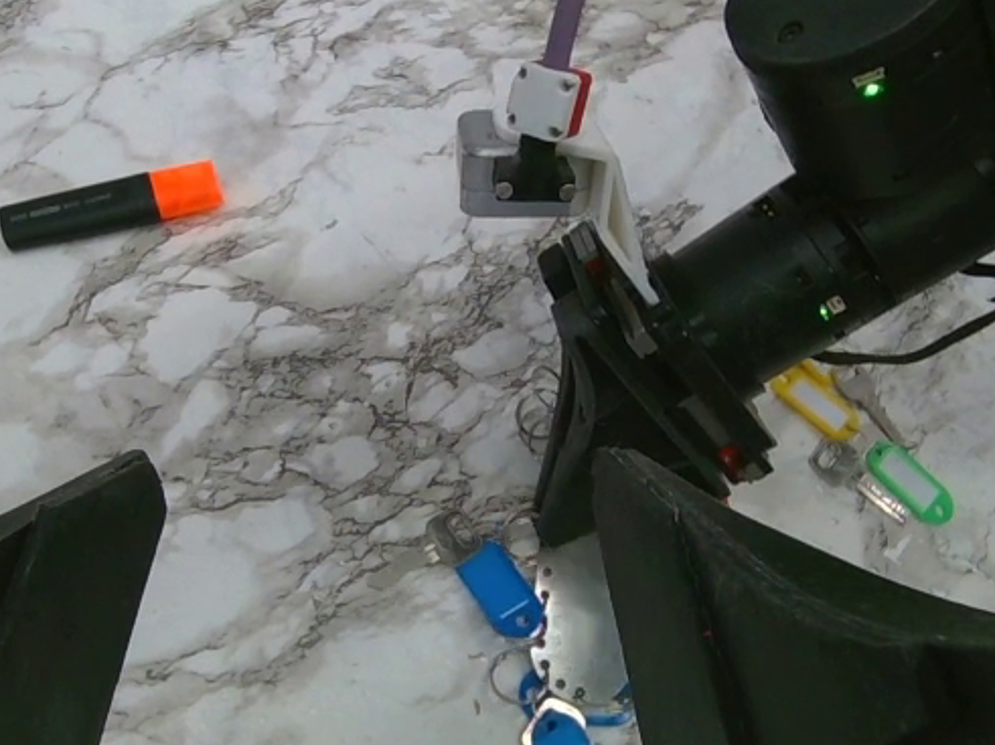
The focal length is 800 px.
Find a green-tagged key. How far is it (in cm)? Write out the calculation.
Position in the image: (890, 464)
Edge pixels: (873, 447), (949, 519)
Size in the image = √((949 − 873)² + (519 − 447)²) = 105 px
Actual size ≈ 4.9 cm
Distance = focal length × actual size / size in the image = 800 × 4.9 / 105 = 37.3 cm
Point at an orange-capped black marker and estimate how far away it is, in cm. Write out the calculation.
Position in the image: (167, 195)
Edge pixels: (3, 230), (217, 184)
Size in the image = √((217 − 3)² + (230 − 184)²) = 219 px
Actual size ≈ 10.3 cm
Distance = focal length × actual size / size in the image = 800 × 10.3 / 219 = 37.6 cm
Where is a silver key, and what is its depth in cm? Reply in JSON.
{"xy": [856, 387], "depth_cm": 41.6}
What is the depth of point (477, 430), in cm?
37.5
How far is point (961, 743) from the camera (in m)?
0.054
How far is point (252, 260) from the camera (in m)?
0.399
